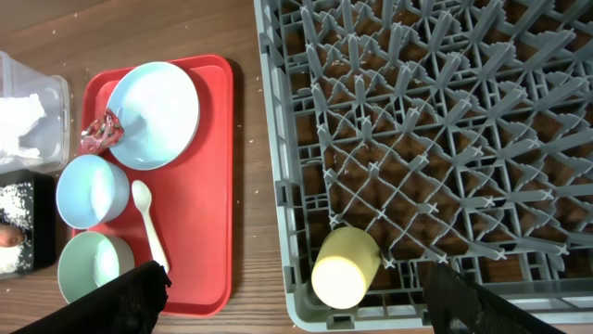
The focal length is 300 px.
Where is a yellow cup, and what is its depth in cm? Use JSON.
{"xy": [348, 259], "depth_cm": 30.8}
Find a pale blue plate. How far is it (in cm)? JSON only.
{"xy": [153, 103], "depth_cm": 52.2}
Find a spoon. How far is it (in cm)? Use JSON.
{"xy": [141, 191], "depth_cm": 49.3}
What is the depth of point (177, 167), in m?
0.49
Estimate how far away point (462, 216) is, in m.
0.38
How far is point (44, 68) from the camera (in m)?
0.60
